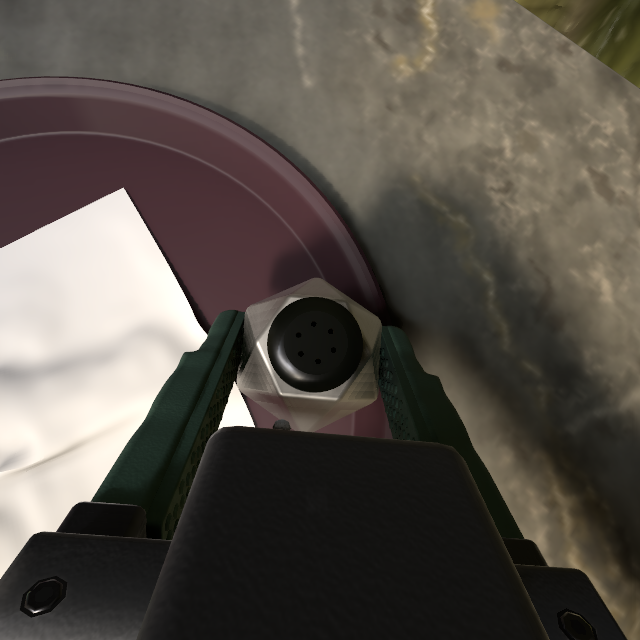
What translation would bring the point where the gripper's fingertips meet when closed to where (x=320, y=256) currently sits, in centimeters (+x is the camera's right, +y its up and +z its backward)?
(0.4, 4.3, -6.1)

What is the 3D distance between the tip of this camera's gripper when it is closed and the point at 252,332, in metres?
0.033

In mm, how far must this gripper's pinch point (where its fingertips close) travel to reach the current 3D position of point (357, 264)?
64

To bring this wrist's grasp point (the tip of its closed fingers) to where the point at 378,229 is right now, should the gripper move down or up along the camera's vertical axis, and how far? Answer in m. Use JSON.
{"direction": "up", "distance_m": 0.061}

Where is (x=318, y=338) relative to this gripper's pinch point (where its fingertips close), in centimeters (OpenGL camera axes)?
(0.3, 0.1, 3.9)

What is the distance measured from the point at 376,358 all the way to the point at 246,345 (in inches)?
1.87

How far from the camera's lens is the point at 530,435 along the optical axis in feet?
0.749

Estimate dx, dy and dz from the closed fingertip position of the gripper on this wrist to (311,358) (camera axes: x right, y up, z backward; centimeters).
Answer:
(0.1, -0.5, 4.0)

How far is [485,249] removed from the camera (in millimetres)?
249

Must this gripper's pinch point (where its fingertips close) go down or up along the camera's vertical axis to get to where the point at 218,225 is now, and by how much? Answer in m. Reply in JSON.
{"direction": "up", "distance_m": 0.061}

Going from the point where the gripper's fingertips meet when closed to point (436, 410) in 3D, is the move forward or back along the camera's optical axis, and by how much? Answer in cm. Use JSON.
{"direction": "back", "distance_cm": 5.6}

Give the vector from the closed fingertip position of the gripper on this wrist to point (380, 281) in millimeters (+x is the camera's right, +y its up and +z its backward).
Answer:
(39, 29, -71)

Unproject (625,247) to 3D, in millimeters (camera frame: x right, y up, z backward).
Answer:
(192, 46, -256)

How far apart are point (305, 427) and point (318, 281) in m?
0.055

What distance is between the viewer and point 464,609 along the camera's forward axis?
0.105 ft

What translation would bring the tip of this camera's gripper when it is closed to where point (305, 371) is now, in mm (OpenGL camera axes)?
(-1, -9, 41)

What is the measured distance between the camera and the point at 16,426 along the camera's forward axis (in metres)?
0.192

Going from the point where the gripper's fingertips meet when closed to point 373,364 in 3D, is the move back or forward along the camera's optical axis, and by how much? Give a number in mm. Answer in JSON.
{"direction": "back", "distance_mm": 25}

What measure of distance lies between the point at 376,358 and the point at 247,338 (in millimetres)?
47

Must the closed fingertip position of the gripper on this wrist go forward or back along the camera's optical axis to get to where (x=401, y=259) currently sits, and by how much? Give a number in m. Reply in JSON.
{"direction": "forward", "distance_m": 0.075}
